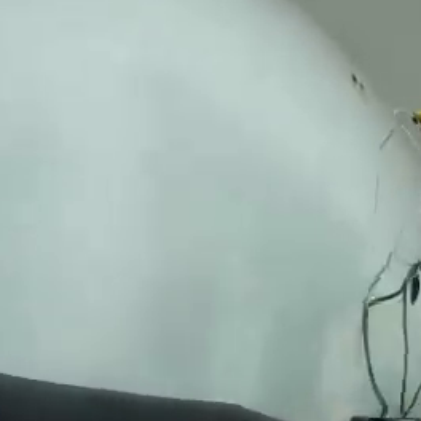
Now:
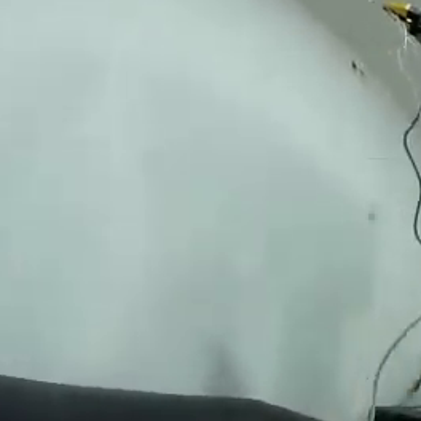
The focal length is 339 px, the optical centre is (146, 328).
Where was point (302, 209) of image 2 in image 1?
[289, 218]
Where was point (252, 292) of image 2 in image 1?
[236, 298]
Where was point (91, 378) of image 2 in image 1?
[72, 377]
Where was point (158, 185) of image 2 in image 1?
[148, 187]
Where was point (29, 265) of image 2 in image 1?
[15, 260]
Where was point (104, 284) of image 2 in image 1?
[89, 283]
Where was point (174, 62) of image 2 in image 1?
[172, 66]
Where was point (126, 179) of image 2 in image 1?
[117, 179]
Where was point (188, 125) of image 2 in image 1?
[182, 129]
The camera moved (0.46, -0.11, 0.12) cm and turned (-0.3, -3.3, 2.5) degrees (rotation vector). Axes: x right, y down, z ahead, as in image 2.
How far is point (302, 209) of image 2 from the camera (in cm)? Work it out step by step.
Match in image 1: (289, 218)
Lens distortion: too large to triangulate
Depth ≈ 81.9 cm
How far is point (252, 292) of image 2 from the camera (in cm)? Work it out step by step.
Match in image 1: (236, 298)
Lens distortion: too large to triangulate
Depth ≈ 75.9 cm
